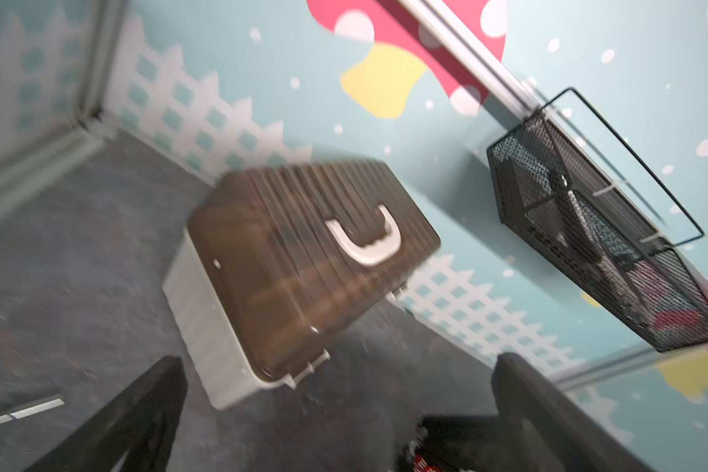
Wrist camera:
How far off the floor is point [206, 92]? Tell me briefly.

Point [206, 92] is 12.2 cm above the floor.

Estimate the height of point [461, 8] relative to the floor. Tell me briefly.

Point [461, 8] is 44.0 cm above the floor.

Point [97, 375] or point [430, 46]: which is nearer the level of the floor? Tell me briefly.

The one that's lower is point [97, 375].

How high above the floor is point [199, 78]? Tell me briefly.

Point [199, 78] is 13.4 cm above the floor.

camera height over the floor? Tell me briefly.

The camera is 41.6 cm above the floor.

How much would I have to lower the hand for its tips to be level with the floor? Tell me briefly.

To bring its tips level with the floor, the hand must descend 33.6 cm.

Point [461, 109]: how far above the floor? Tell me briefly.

Relative to the floor, the height of point [461, 109] is 35.4 cm.

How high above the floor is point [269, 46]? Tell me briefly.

Measured up from the floor, point [269, 46] is at 24.0 cm.

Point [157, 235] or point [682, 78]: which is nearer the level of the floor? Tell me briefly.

Of point [157, 235] and point [682, 78], point [157, 235] is lower.

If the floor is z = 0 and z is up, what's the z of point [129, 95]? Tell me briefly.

Point [129, 95] is 3.5 cm above the floor.

